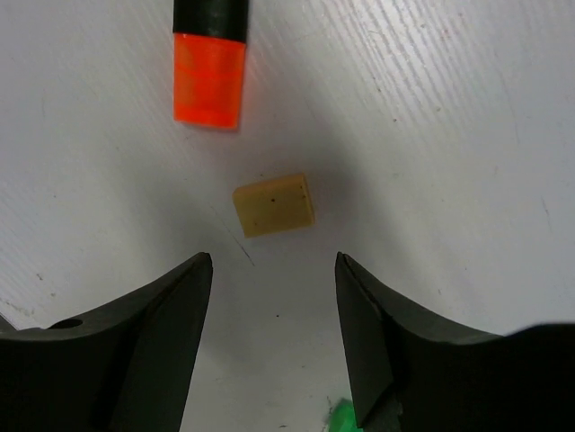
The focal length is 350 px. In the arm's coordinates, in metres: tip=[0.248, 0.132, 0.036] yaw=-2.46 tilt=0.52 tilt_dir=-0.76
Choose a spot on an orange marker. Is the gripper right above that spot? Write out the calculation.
Orange marker: at (210, 27)
Spot straight below the gripper: (278, 236)
Gap right in the image ≈ -0.022 m
Gap up in the image ≈ 0.089 m
Image right, in the arm's axes = (cos(yaw), sin(yaw)) = (cos(-2.46), sin(-2.46)) = (-0.777, -0.630)
Image up, in the arm's axes = (-sin(yaw), cos(yaw)) = (0.630, -0.777)
Move = gap right × image right + gap up × image up = -0.022 × (-0.777, -0.630) + 0.089 × (0.630, -0.777) = (0.073, -0.055) m
New position = tip + move = (0.248, 0.132) + (0.073, -0.055) = (0.321, 0.077) m
Length of the move = √(0.073² + (-0.055)²) = 0.091 m
Lined up (within 0.02 m)? 0.091 ≥ 0.02, so no
